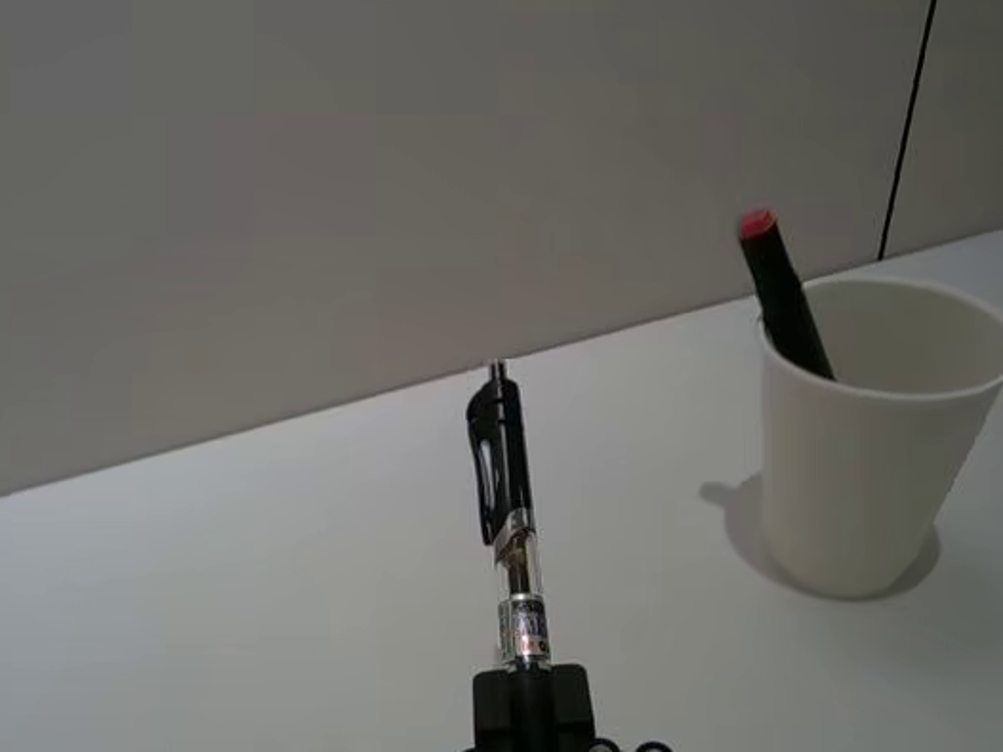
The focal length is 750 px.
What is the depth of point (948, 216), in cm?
54.3
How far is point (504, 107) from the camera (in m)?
0.403
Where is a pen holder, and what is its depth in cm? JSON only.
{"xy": [874, 436], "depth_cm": 24.6}
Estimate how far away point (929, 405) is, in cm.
23.2
